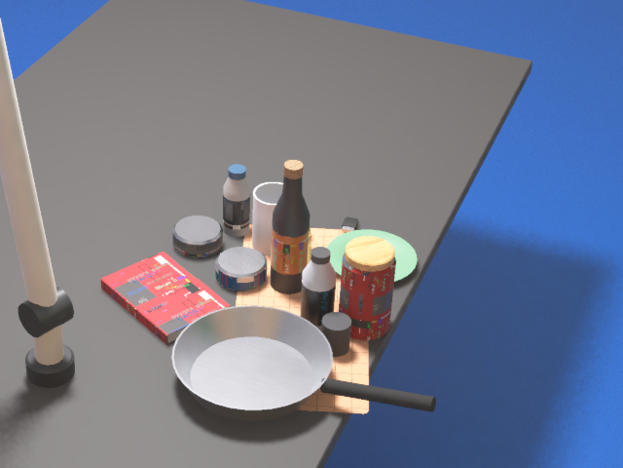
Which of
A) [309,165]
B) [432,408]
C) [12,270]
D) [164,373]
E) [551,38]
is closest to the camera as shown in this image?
[432,408]

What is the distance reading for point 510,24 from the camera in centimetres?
462.7

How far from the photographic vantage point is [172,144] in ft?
8.48

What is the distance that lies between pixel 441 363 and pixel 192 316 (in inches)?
45.12

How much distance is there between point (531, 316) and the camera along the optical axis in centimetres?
331.3

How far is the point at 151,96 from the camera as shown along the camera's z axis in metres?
2.73

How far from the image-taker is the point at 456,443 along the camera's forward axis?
2936mm

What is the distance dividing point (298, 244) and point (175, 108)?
0.64 meters

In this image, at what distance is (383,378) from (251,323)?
103.0 centimetres

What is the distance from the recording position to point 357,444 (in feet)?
9.58

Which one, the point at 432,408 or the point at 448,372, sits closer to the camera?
the point at 432,408

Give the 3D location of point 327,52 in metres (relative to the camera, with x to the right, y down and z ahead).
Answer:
(0.035, -0.392, 2.927)

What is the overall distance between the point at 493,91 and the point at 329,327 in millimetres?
934

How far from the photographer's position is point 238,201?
7.561 feet

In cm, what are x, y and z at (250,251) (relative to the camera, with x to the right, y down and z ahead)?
(-10.1, 2.8, 225.5)

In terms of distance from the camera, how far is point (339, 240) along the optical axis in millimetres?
2330

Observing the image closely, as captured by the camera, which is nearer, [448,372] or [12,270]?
[12,270]
